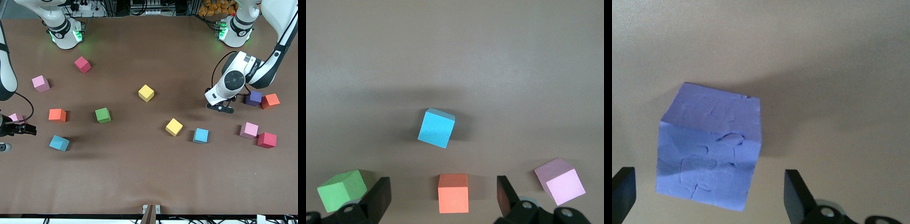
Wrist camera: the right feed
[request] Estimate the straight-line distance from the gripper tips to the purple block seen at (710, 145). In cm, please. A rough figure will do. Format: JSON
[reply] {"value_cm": 3}
